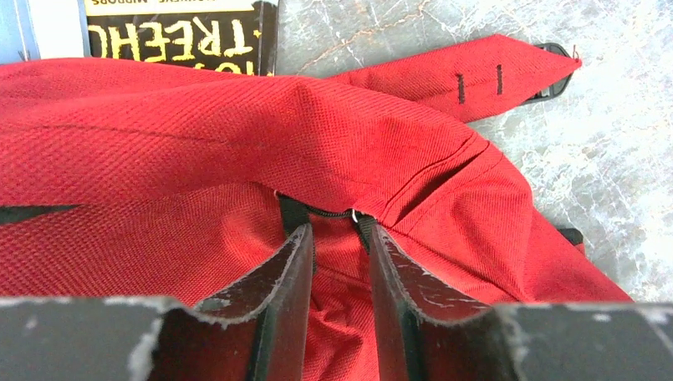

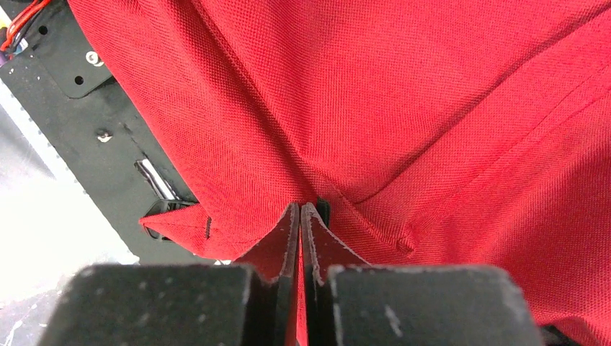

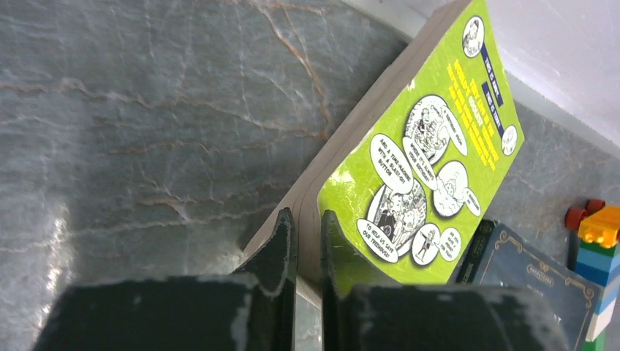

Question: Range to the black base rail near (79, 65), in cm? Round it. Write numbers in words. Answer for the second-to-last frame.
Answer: Twenty-two centimetres.

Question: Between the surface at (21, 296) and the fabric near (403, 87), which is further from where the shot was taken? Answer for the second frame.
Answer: The surface at (21, 296).

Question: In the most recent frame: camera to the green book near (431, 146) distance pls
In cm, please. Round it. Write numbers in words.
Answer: Eighteen centimetres.

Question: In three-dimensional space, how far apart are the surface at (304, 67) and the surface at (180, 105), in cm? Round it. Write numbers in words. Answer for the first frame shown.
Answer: Eleven centimetres.

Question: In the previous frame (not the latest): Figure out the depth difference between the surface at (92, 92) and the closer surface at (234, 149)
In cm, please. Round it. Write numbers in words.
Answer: Six centimetres.

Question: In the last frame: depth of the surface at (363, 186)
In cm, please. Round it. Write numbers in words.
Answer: Fifteen centimetres.

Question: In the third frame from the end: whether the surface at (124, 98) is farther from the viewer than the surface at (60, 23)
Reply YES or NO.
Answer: NO.

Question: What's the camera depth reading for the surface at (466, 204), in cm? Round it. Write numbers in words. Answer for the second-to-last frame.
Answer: Eighteen centimetres.

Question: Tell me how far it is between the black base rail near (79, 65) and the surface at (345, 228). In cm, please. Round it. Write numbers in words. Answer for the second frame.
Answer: Twenty-two centimetres.

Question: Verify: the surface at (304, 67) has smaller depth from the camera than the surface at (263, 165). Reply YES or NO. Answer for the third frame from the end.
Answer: NO.

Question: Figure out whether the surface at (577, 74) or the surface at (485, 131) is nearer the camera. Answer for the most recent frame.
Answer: The surface at (485, 131).

